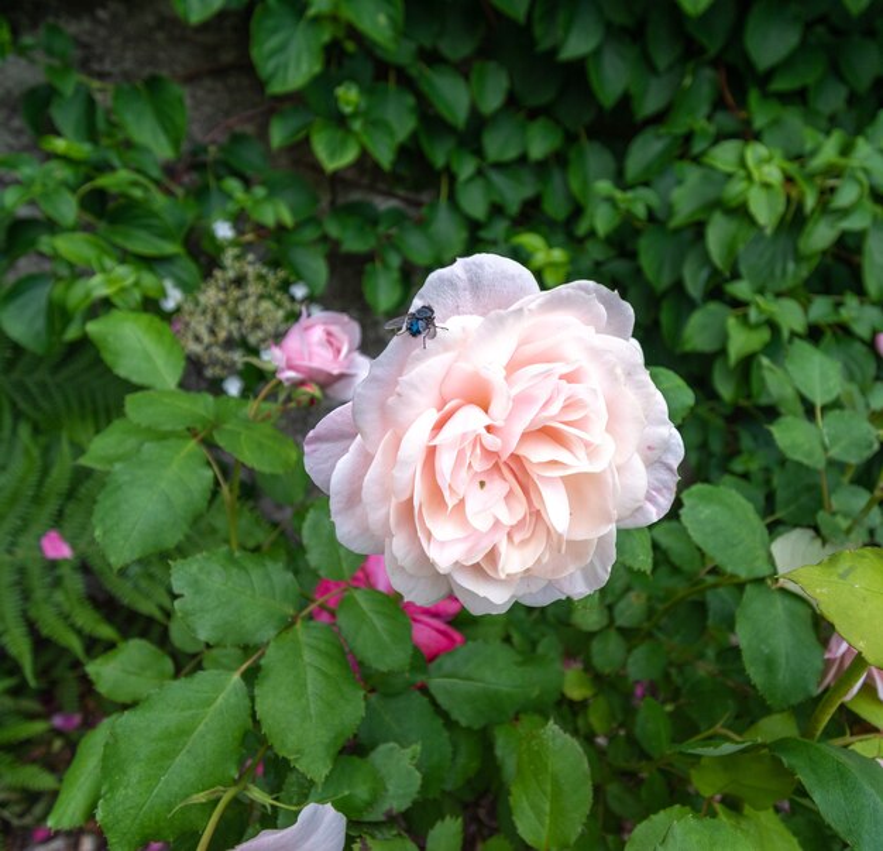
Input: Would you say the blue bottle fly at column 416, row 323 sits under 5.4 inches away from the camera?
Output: no
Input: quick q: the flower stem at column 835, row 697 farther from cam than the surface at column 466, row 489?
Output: yes
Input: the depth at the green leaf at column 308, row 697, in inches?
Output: That's 11.0 inches.
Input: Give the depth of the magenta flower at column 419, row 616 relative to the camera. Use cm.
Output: Roughly 35.9 centimeters.
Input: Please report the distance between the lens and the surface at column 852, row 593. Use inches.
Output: 9.9 inches.
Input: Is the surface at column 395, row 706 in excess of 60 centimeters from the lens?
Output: no
